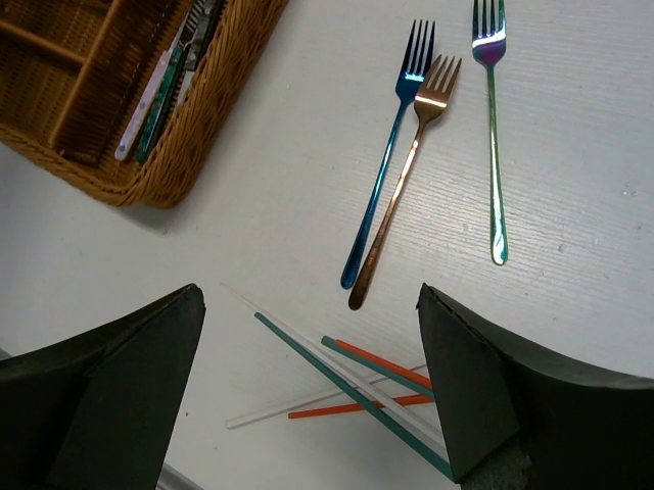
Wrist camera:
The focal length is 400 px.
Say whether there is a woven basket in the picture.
Yes, there is.

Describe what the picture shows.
Three metallic forks and several white, green and orange sticks lie on a white surface, with a brown woven basket of cutlery in the upper left and two dark gripper jaws at the bottom.

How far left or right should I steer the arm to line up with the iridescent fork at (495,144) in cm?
Roughly 12.8 centimeters to the right for the iridescent fork at (495,144).

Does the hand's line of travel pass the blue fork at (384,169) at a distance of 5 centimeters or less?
no

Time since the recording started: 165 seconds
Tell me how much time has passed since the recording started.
165 seconds

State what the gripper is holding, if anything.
The gripper's jaws are open and do not appear to be holding anything.

